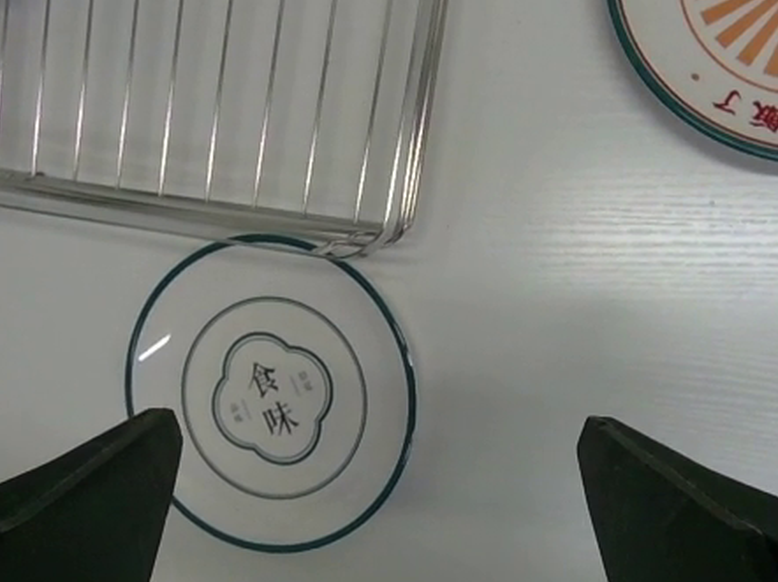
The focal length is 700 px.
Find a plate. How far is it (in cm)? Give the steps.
Position in the image: (277, 354)
Edges: (202, 248), (346, 535)
Span in the image = sqrt((346 - 202)^2 + (535 - 248)^2) = 321 px
True span ≈ 18.5 cm
Distance from the camera = focal length * true span / span in the image = 700 * 18.5 / 321 = 40.3 cm
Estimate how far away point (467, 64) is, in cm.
35.7
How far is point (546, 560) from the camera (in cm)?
36.3
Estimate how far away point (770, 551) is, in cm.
7.7
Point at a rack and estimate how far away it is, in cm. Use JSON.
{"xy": [210, 69], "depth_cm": 39.7}
